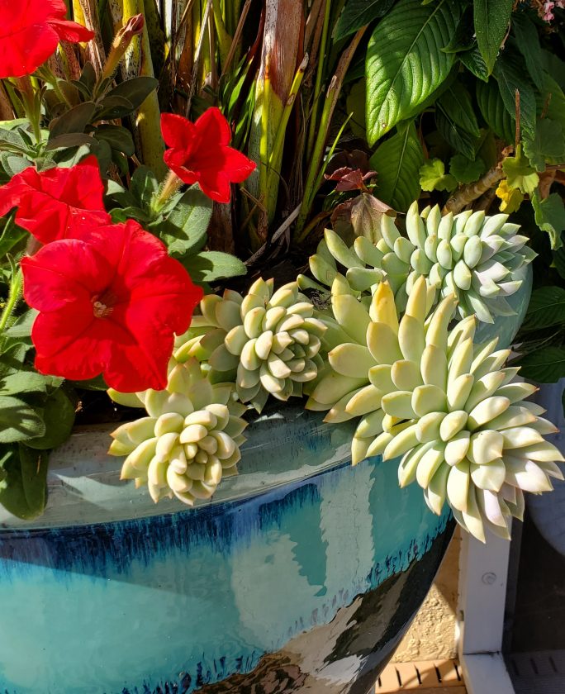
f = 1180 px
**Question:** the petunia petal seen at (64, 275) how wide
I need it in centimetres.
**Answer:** 3.9 cm or so.

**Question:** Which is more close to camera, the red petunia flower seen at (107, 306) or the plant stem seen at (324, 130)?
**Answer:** The red petunia flower is nearer.

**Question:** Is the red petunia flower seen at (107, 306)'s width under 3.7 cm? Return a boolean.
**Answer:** False

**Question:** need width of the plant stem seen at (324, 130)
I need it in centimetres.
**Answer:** Best guess: 0.5 cm.

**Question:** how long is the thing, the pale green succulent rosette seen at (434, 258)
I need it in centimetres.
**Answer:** It's about 11.6 cm long.

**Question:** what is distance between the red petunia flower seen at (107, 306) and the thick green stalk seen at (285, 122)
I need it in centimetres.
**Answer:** Somewhere around 21.6 cm.

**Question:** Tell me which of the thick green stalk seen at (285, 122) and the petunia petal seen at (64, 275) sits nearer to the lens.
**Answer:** The petunia petal is the nearer one.

